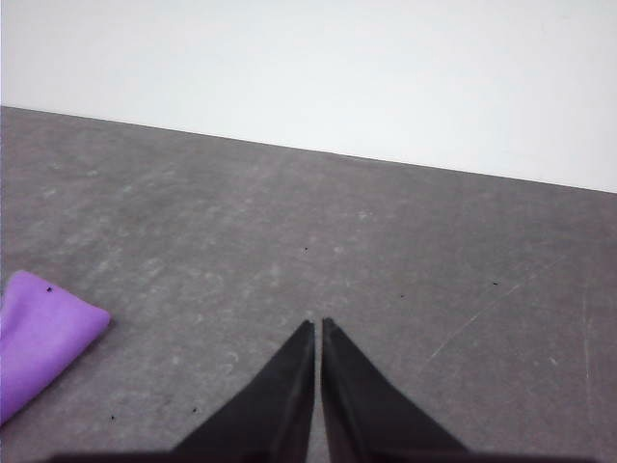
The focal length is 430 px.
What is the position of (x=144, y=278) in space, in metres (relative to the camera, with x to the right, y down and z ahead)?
(-0.191, 0.053, 0.484)

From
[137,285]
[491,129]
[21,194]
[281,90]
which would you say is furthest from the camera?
[281,90]

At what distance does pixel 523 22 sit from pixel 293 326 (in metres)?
0.533

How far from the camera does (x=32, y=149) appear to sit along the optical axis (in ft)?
2.396

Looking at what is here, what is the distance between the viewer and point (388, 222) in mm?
603

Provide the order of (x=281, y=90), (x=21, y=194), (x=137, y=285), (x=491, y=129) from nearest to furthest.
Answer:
(x=137, y=285)
(x=21, y=194)
(x=491, y=129)
(x=281, y=90)

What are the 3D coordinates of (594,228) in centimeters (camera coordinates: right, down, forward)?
(38.8, -0.3, 61.3)

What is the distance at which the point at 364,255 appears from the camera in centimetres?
53.8

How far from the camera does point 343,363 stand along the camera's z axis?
0.097 m

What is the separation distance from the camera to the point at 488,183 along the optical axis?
2.334 ft

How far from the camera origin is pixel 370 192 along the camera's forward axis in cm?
66.9

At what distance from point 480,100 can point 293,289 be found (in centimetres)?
43.7

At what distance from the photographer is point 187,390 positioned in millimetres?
371

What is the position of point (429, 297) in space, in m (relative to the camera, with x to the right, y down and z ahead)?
(0.124, 0.074, 0.481)

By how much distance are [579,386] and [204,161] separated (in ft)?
1.956

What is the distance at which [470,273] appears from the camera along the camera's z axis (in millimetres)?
518

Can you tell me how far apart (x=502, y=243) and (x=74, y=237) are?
542 millimetres

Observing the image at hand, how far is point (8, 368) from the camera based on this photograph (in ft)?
1.114

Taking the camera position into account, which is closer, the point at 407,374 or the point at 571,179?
the point at 407,374

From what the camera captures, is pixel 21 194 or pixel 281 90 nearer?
pixel 21 194

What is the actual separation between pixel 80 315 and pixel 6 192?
1.159 ft

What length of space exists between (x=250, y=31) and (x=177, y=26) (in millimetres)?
128

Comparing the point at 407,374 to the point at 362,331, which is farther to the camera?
the point at 362,331
